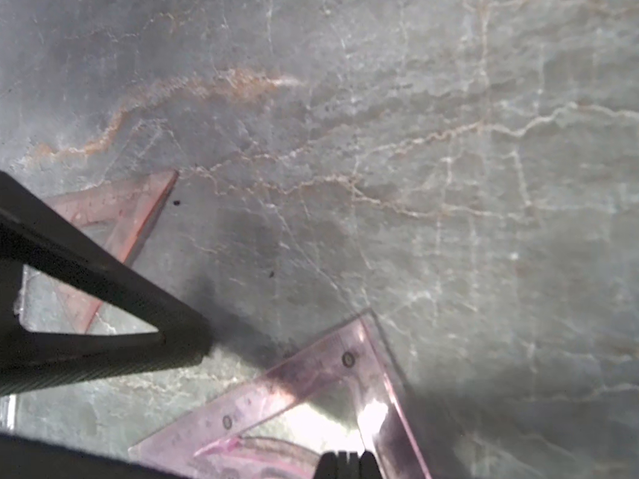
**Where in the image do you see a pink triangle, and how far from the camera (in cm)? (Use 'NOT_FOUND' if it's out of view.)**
(311, 379), 12.1 cm

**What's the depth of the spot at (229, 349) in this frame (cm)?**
13.9

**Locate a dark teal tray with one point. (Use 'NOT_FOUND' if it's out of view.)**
NOT_FOUND

